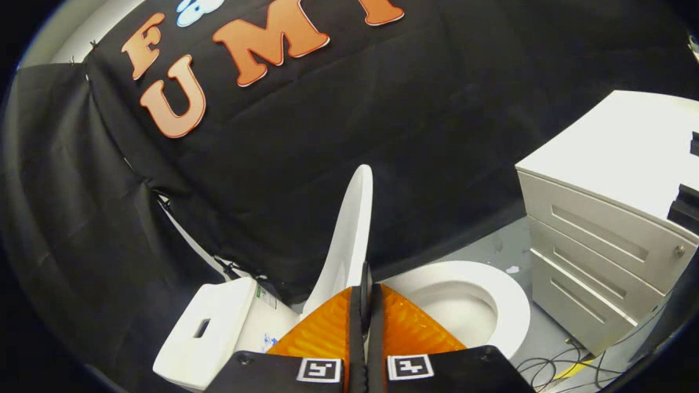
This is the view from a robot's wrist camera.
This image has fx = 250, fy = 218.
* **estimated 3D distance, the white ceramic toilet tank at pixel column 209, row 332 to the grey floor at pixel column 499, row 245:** 136 cm
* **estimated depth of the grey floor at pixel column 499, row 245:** 118 cm
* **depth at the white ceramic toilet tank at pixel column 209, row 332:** 42 cm
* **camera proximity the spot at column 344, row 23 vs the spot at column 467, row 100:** the spot at column 344, row 23
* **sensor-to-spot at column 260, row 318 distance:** 55 cm
